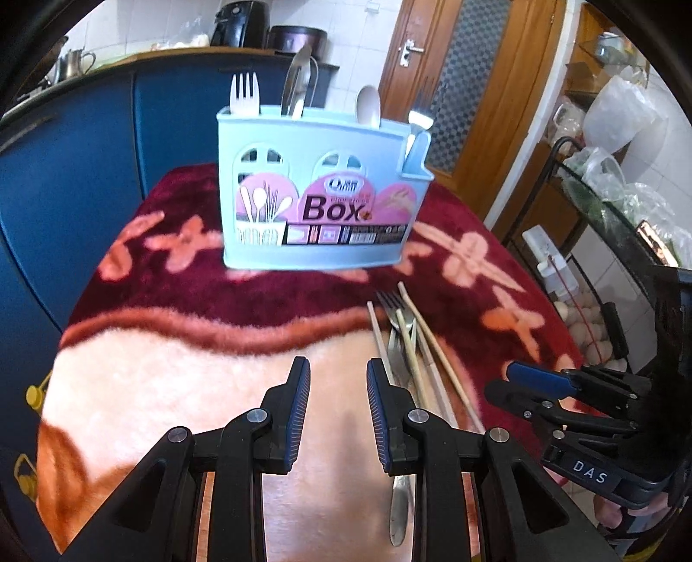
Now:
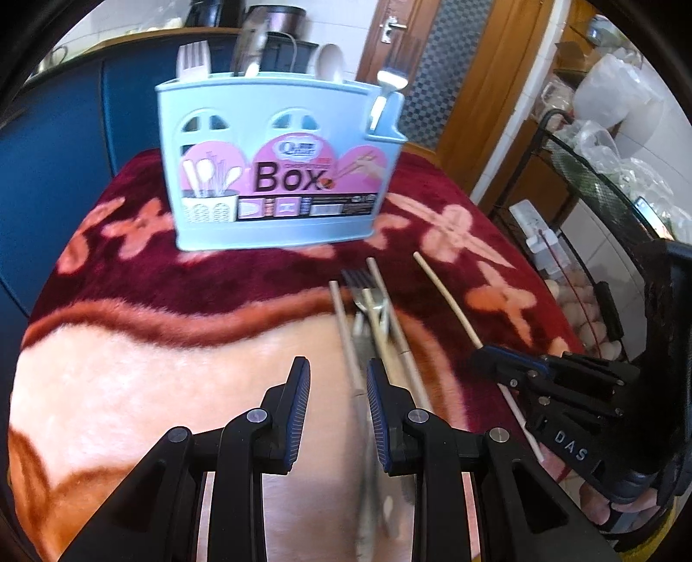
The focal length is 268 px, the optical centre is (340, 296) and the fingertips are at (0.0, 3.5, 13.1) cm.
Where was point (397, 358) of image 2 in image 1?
[424, 369]
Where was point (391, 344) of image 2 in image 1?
[419, 357]
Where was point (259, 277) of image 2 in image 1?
[303, 296]
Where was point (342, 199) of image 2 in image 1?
[377, 229]
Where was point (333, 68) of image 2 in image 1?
[371, 111]
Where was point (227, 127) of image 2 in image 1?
[282, 161]
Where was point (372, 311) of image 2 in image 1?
[403, 329]
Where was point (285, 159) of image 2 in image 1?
[332, 194]
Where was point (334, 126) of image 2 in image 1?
[374, 165]
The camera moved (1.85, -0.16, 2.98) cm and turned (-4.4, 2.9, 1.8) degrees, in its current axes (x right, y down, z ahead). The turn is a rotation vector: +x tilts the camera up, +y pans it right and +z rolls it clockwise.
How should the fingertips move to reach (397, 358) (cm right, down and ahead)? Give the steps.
In image 1: (424, 369)
Lens distortion: too large to triangulate
Depth by eye ≈ 17.1 cm
Right of the camera ≈ 3.7 cm
Down from the camera ≈ 4.1 cm
Offset = (right, down, depth) − fingertips = (3.7, 4.1, 17.1) − (0.0, 3.5, 13.1) = (3.7, 0.6, 4.0) cm
Between the fingers? no
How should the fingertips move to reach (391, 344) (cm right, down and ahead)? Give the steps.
In image 1: (419, 357)
Lens distortion: too large to triangulate
Depth by eye ≈ 17.7 cm
Right of the camera = (x − centre x) × depth ÷ focal length = (391 − 340) × 17.7 ÷ 268 = 3.4 cm
Down from the camera = (y − centre y) × depth ÷ focal length = (344 − 296) × 17.7 ÷ 268 = 3.2 cm
Offset = (right, down, depth) − fingertips = (3.4, 3.2, 17.7) − (0.0, 3.5, 13.1) = (3.4, -0.3, 4.6) cm
Between the fingers? no
